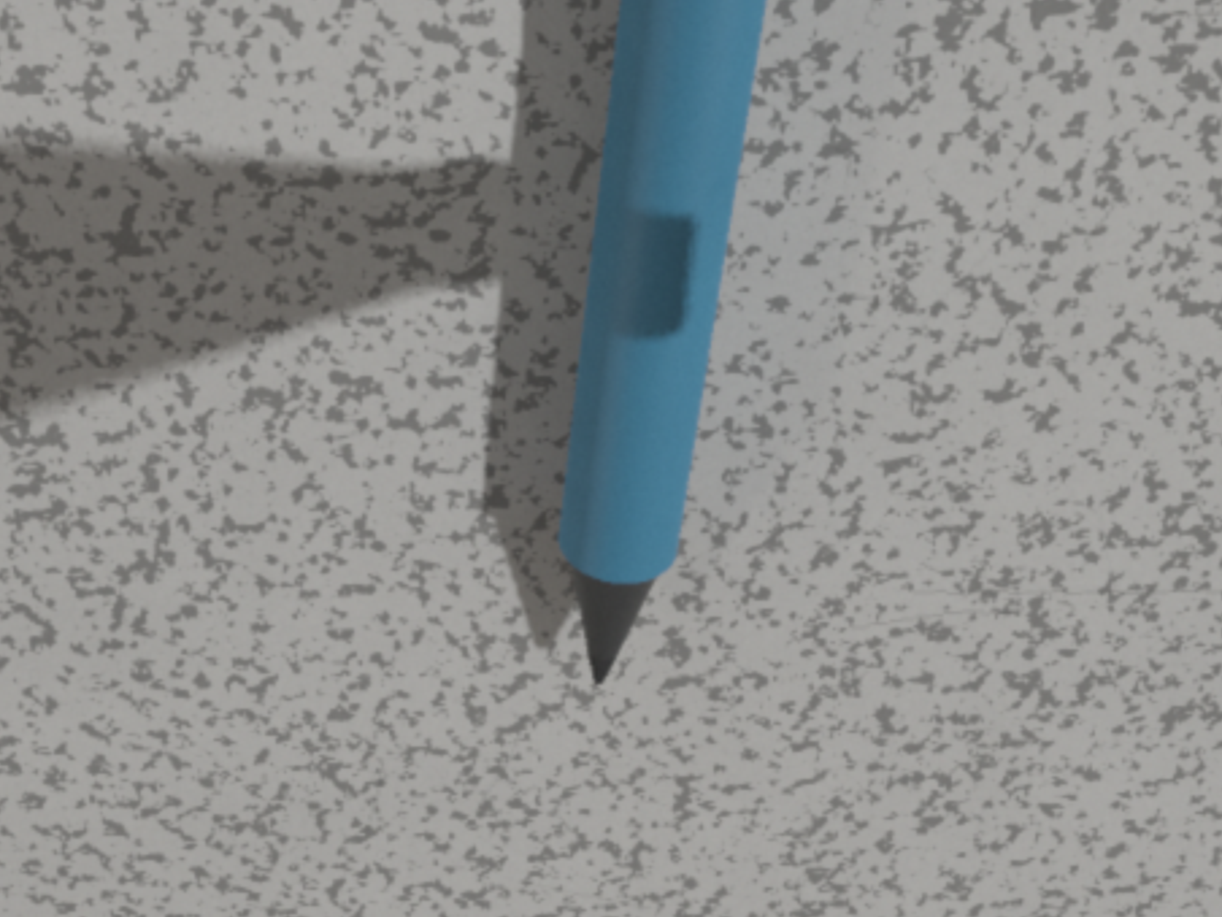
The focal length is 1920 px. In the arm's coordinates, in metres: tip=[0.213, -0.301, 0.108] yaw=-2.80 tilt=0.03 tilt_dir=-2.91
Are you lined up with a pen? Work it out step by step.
Pen: pixel (674, 133)
Going straight down, the gripper lands at: (545, 146)
Gap right in the picture ≈ 0.009 m
Gap up in the picture ≈ 0.006 m
Picture right, in the arm's axes = (cos(yaw), sin(yaw)) = (cos(-2.80), sin(-2.80)) = (-0.942, -0.335)
Picture up, in the arm's axes = (-sin(yaw), cos(yaw)) = (0.335, -0.942)
Move = gap right × picture right + gap up × picture up = 0.009 × (-0.942, -0.335) + 0.006 × (0.335, -0.942) = (-0.006, -0.009) m
Target = tip + move = (0.213, -0.301) + (-0.006, -0.009) = (0.207, -0.310) m
Length of the move = √((-0.006)² + (-0.009)²) = 0.011 m
Lined up (within 0.02 m)? 0.011 < 0.02, so yes
